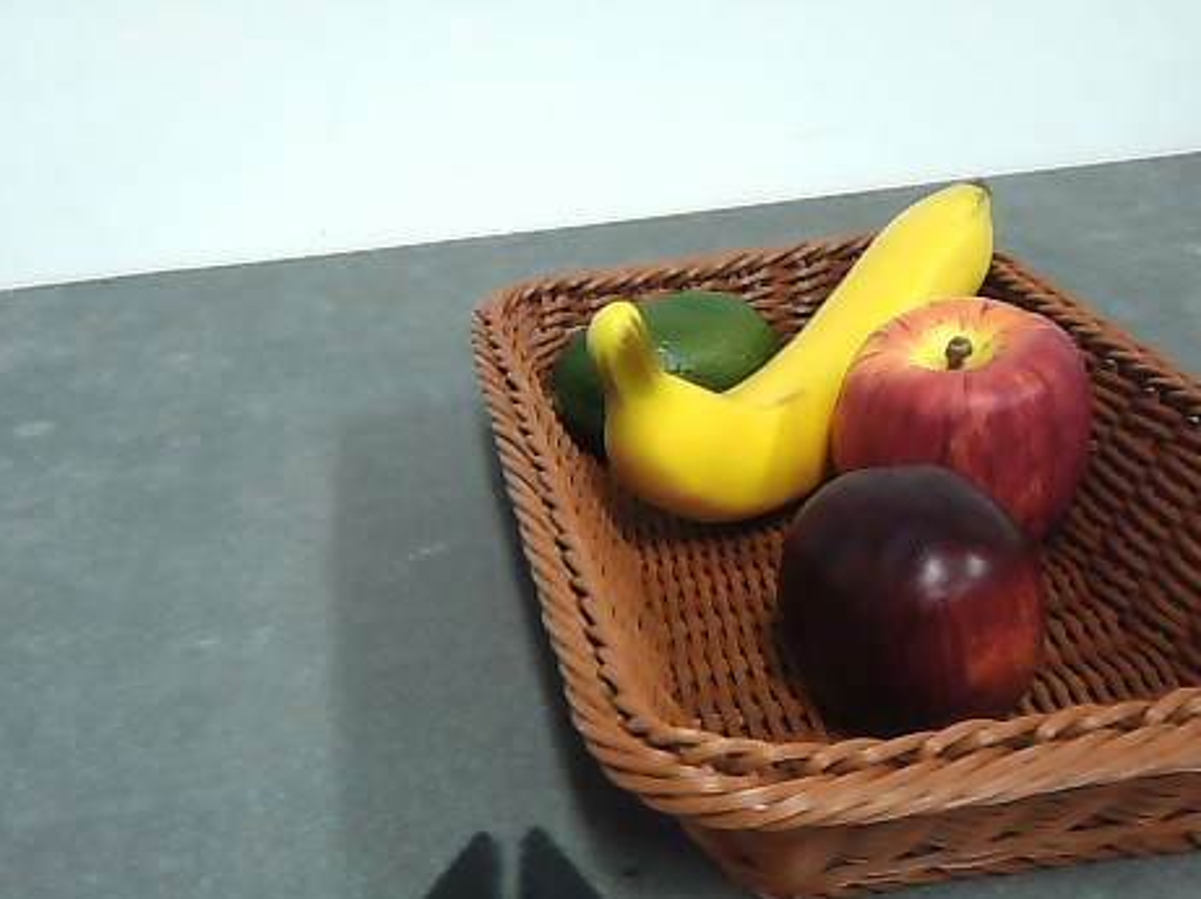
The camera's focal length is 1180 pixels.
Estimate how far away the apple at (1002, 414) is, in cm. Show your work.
Real span ≈ 6.6 cm
Edge pixels: (853, 364), (1087, 443)
Apparent span = sqrt((1087 - 853)^2 + (443 - 364)^2) = 247 px
Distance from the camera = focal length * real span / apparent span = 1180 * 6.6 / 247 = 31.5 cm
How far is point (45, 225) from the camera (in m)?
0.666
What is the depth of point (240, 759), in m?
0.320
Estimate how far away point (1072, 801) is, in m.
0.238
